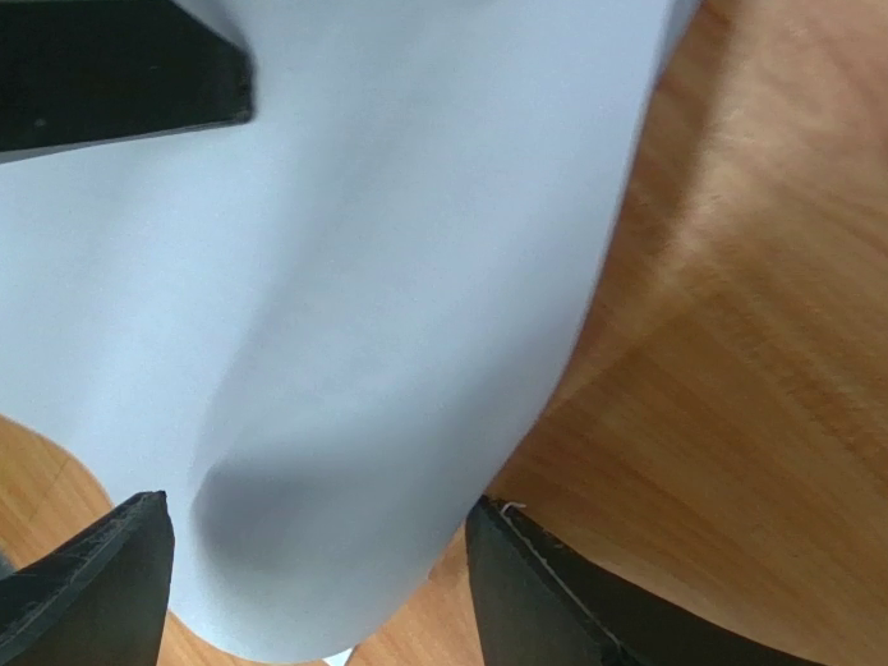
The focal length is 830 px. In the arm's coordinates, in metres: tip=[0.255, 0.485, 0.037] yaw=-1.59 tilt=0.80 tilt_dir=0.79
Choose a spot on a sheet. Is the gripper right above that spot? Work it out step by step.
Sheet: pixel (263, 304)
Going straight down, the gripper lands at: (330, 501)
Offset right in the image ≈ -0.027 m
Offset up in the image ≈ 0.030 m
Image right, in the arm's axes = (cos(yaw), sin(yaw)) = (cos(-1.59), sin(-1.59)) = (-0.019, -1.000)
Image up, in the arm's axes = (-sin(yaw), cos(yaw)) = (1.000, -0.019)
Move = offset right × image right + offset up × image up = -0.027 × (-0.019, -1.000) + 0.030 × (1.000, -0.019) = (0.031, 0.026) m
Target = tip + move = (0.255, 0.485) + (0.031, 0.026) = (0.286, 0.511) m
Distance to move = √(0.031² + 0.026²) = 0.040 m
Lined up (within 0.02 m)? 0.040 ≥ 0.02, so no
